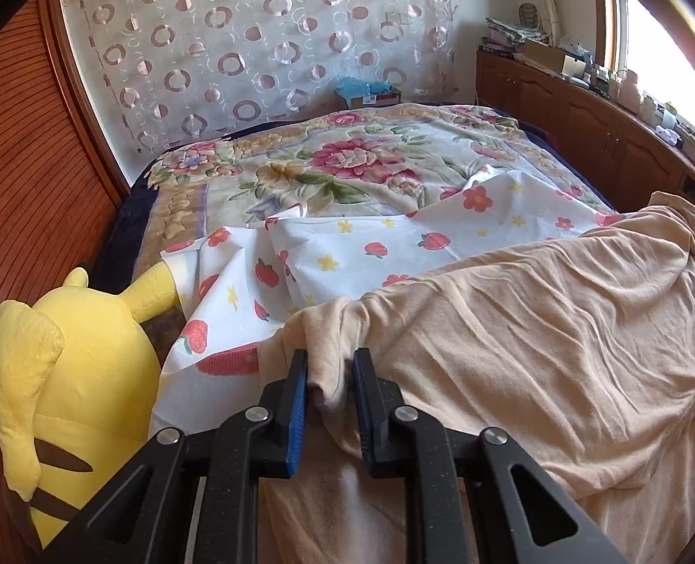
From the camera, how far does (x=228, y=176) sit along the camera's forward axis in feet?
2.449

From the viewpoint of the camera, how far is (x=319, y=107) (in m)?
1.483

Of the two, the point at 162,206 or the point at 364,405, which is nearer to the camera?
the point at 364,405

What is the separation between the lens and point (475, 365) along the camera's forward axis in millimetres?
114

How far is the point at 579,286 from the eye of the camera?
0.138m

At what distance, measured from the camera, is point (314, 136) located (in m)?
0.865

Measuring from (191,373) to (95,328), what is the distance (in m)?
0.204

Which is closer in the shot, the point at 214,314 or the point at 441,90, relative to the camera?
the point at 214,314

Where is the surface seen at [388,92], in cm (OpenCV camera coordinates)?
(24.1, -104.3, 136.2)

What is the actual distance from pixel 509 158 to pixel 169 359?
3.114 feet

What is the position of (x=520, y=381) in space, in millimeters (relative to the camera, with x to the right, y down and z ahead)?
(75, 42, 106)

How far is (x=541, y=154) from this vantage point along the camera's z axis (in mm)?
766

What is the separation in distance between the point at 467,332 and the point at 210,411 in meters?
0.124

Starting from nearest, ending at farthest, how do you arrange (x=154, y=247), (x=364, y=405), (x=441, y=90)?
1. (x=364, y=405)
2. (x=154, y=247)
3. (x=441, y=90)

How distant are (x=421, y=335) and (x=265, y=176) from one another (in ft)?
2.376

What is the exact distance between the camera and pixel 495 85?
54.04 inches

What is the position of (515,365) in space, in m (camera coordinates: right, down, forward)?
(0.076, 0.037, 0.112)

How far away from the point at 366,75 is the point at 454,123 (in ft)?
2.736

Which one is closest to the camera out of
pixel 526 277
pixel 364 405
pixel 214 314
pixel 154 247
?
pixel 364 405

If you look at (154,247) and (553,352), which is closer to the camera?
(553,352)

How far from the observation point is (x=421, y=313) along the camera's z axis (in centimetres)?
13.5

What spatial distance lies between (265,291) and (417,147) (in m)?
0.639

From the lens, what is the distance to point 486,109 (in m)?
1.013
